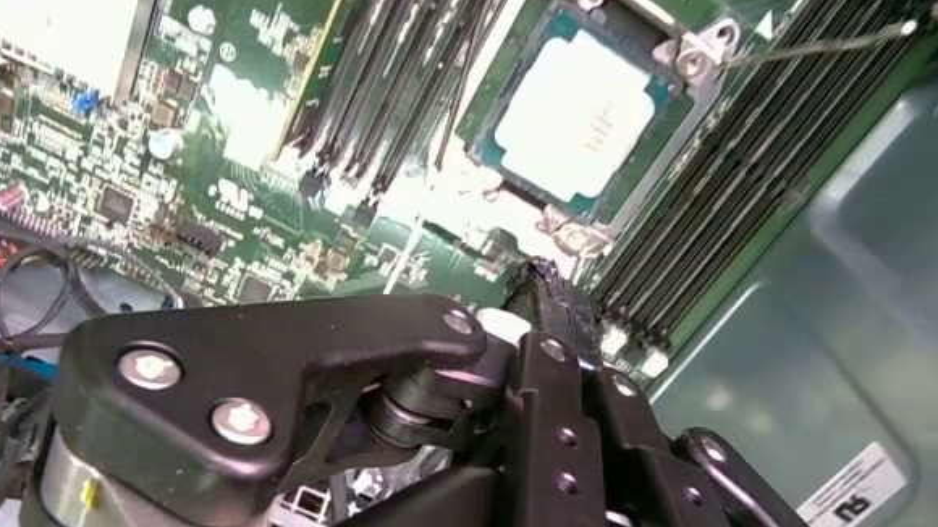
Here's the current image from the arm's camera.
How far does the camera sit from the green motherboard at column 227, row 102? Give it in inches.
8.8
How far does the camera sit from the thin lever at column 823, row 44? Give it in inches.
8.2
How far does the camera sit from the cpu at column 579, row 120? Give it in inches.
8.5
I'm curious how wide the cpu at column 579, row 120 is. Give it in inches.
1.7
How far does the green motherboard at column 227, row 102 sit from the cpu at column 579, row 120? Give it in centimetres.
12.4
